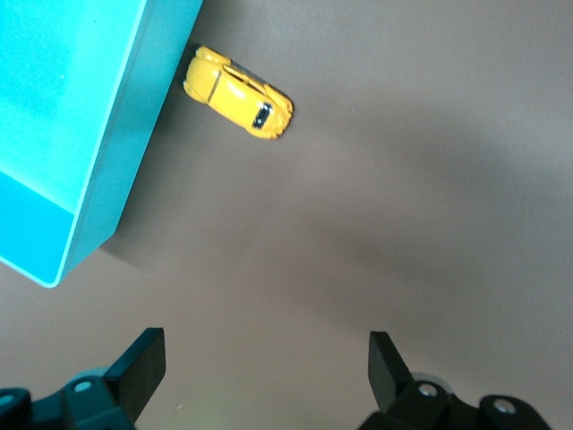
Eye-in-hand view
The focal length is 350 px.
How far to go forward till I'm level with the yellow beetle car at (218, 82) in cm?
16.1 centimeters

Is the yellow beetle car at (218, 82) positioned to the left or right of the gripper in this frame?
Left

Estimate the straight-line distance from the gripper tips to the teal bin at (88, 66). [cm]
35.5 centimeters

